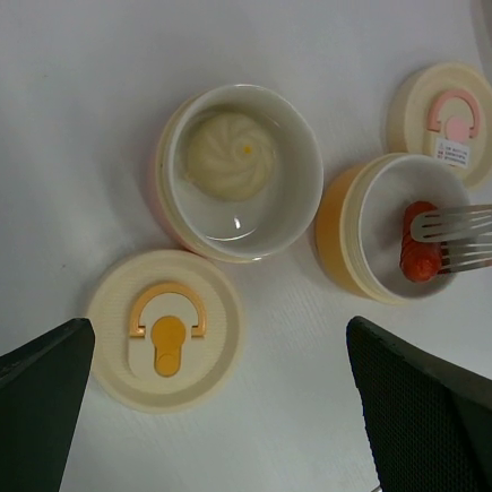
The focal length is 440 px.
<question>With only leftward moves allowed in the camera's view, which of the smooth pale beige bun or the glossy red-orange sausage should be moved to close the gap between them?
Options: the smooth pale beige bun | the glossy red-orange sausage</question>
<answer>the glossy red-orange sausage</answer>
<question>Sweeping the glossy red-orange sausage away from the round cream lid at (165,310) means moving it which way in the image, left or right?
Options: right | left</question>
<answer>right</answer>
<question>In top-left-origin pixel coordinates, is the y of the smooth pale beige bun minus the y of the round cream lid negative or positive?
Options: positive | negative</question>
<answer>negative</answer>
<question>Rotating the picture 90 degrees counterclockwise, which would sit farther left, the glossy red-orange sausage or the smooth pale beige bun?
Options: the glossy red-orange sausage | the smooth pale beige bun</question>
<answer>the smooth pale beige bun</answer>
